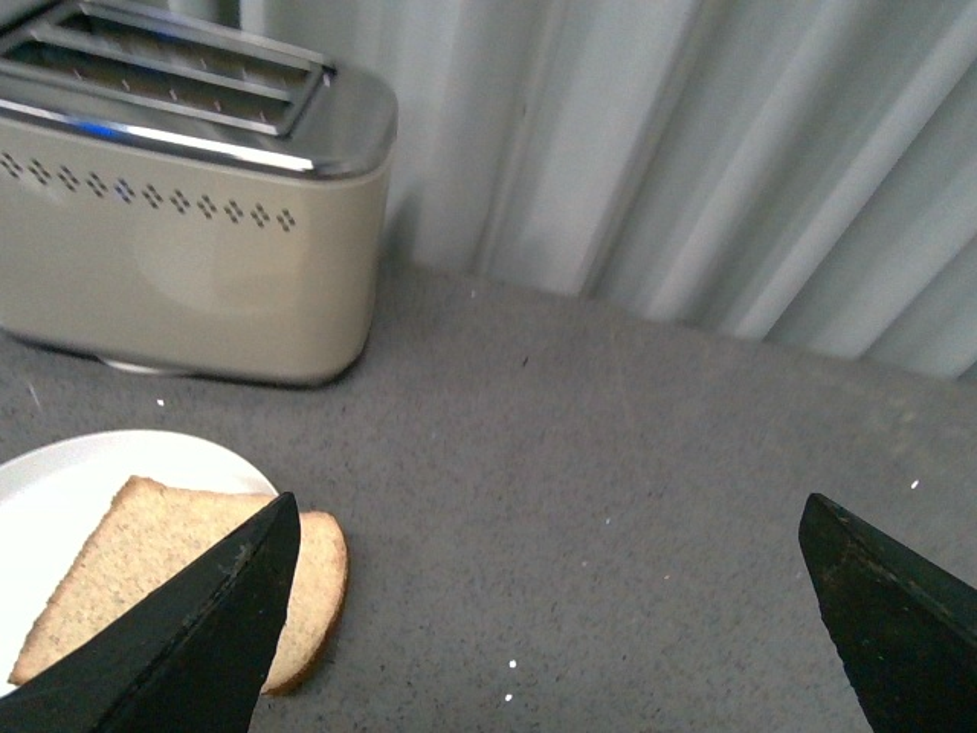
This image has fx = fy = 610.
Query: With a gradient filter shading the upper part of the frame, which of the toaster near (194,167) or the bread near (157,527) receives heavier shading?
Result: the toaster
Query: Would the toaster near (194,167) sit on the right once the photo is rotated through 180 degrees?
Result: yes
